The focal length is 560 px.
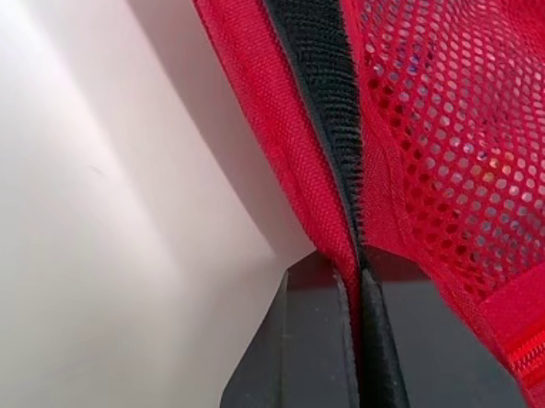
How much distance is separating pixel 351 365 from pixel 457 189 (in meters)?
0.065

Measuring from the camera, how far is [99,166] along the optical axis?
9.7cm

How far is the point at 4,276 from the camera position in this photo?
84mm

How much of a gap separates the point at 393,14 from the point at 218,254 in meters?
0.072

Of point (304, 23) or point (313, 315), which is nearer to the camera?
point (313, 315)

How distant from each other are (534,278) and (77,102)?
0.100 m

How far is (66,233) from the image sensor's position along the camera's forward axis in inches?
3.55

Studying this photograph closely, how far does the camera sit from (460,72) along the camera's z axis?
0.136 meters

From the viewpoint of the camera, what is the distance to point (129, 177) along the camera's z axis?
99mm

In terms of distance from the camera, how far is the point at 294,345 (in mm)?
66

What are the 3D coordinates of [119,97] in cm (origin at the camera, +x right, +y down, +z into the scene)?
(-2.8, -1.9, 10.4)

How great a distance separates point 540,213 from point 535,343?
3.2 cm

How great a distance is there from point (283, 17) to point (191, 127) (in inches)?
1.12

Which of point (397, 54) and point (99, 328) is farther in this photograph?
point (397, 54)

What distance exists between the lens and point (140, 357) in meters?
0.088

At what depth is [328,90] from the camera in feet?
0.309

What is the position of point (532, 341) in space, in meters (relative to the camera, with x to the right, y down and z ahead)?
(0.054, 0.029, 0.113)

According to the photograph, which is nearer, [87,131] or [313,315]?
[313,315]

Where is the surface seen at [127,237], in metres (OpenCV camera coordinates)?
(-0.024, 0.006, 0.095)

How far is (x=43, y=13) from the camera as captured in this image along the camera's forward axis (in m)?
0.103

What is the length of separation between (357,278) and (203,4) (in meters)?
0.054
